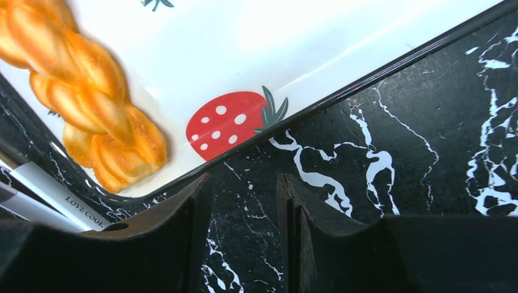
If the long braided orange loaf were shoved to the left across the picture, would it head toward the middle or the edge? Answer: the edge
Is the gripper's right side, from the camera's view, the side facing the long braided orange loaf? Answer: no
